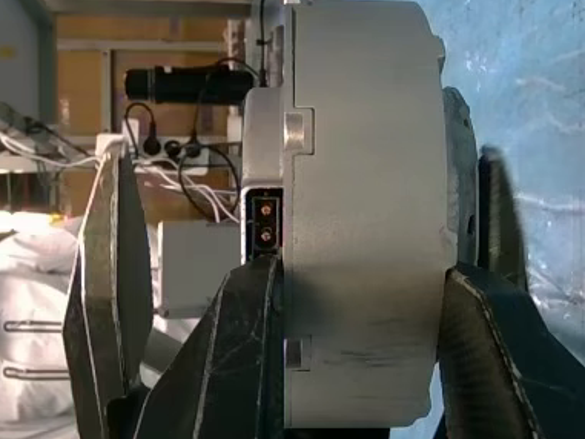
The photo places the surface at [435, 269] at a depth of 9.0 cm.
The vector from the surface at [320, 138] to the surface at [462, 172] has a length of 2.4 cm.
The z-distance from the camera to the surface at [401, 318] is 9.3 cm.
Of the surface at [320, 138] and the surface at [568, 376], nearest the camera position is the surface at [568, 376].
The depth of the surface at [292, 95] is 9.5 cm.
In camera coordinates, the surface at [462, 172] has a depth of 9.8 cm.
